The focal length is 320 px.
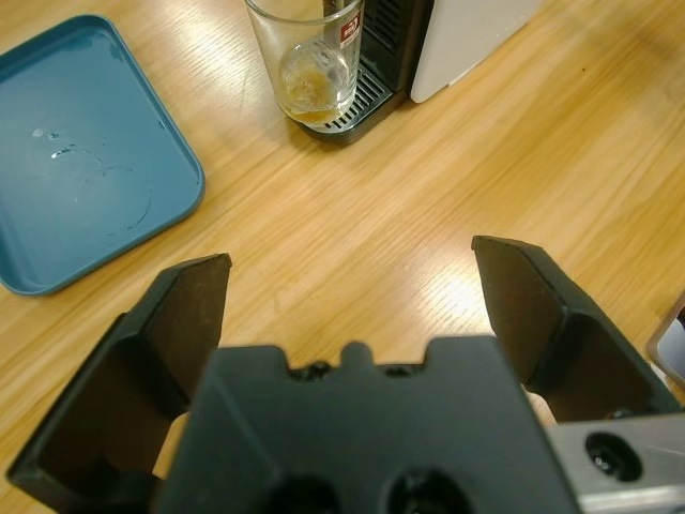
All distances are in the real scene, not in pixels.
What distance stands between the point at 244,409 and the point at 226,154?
269mm

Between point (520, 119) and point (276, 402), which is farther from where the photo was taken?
point (520, 119)

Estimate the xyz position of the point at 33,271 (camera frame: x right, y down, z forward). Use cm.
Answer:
(-24.4, -0.5, 24.0)

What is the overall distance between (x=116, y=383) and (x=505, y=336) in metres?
0.103

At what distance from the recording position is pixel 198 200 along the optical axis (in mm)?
253

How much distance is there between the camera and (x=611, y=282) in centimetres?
25.8

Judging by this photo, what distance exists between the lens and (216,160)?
0.269 meters

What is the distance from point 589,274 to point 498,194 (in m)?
0.098

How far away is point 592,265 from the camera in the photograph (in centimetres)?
26.0

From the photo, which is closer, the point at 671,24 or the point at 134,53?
the point at 134,53

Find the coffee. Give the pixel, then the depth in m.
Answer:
[313,108], 0.234 m

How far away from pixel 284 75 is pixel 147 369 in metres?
0.202

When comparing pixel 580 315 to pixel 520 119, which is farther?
pixel 520 119

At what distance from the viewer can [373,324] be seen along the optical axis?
0.798ft

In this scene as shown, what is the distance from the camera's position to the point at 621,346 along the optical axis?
0.214ft

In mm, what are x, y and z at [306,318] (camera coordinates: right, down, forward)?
(-33, 31, 242)

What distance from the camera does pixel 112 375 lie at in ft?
0.226

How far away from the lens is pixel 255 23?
0.590 feet
